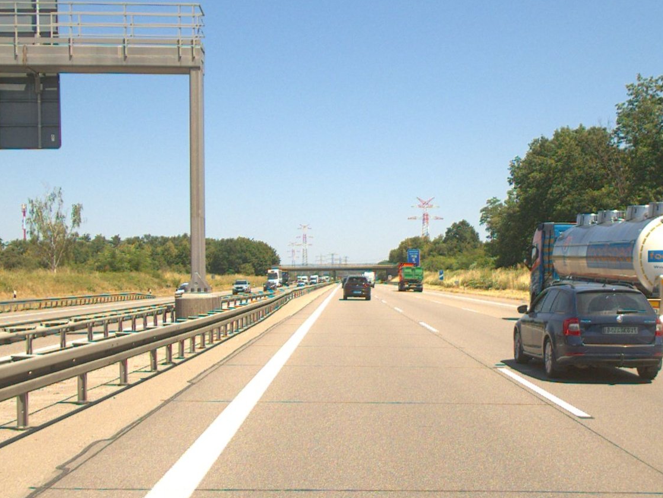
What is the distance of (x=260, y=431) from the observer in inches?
380

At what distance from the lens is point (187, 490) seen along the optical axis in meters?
6.94

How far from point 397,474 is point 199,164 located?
20.4 meters

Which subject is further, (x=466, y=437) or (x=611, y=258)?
(x=611, y=258)

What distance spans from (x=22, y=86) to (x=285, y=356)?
14.0m

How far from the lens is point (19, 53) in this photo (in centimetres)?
2714

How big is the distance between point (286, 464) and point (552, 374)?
867 centimetres

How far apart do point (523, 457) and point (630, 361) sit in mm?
5276

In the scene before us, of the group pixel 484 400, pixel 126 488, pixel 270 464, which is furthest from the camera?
pixel 484 400

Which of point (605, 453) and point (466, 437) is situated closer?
point (605, 453)

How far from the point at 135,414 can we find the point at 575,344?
6.53 m

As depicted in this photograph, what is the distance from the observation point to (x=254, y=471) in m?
7.55

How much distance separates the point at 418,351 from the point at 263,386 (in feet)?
23.4

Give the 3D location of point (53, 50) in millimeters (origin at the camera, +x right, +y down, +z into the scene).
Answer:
(-7755, -5249, 27171)

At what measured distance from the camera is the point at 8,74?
2801 centimetres

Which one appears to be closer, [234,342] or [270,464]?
[270,464]

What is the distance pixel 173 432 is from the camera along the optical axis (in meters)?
9.42

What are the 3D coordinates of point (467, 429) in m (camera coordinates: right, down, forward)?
(1.40, 1.77, 9.80)

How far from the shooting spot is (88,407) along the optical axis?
1132cm

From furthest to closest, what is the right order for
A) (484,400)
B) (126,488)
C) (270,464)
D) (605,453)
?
(484,400) → (605,453) → (270,464) → (126,488)

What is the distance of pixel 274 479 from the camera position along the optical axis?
7174mm

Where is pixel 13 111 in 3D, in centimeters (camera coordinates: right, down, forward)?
(-922, -381, 2835)

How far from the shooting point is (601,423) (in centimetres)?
1027
